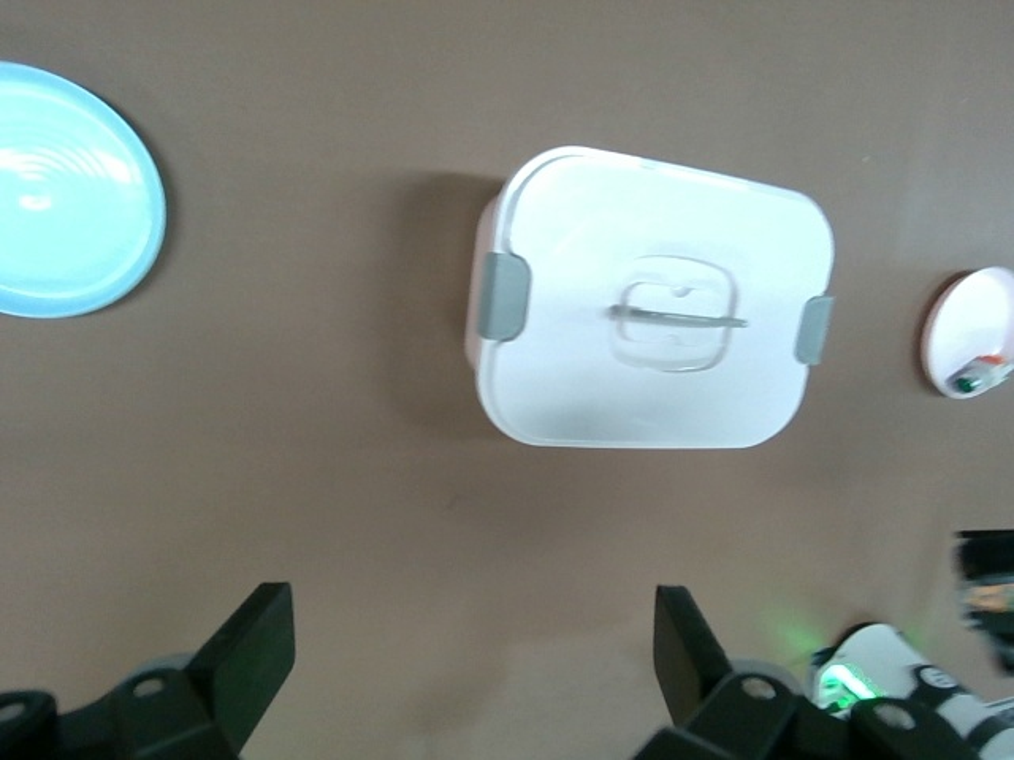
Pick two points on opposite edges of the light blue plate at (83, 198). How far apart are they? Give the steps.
Actual size ≈ 17.0 cm
Opposite edges: (83, 89), (83, 312)
Size in pixels = 312 - 89 = 223 px
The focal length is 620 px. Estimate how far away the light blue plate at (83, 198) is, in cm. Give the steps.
Depth = focal length * actual size / size in pixels = 620 * 17.0 / 223 = 47.3 cm
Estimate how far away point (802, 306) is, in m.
0.561
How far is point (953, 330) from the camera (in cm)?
84.4
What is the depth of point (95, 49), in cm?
47.0
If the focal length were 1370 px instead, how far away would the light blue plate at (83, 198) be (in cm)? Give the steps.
Depth = focal length * actual size / size in pixels = 1370 * 17.0 / 223 = 104.4 cm
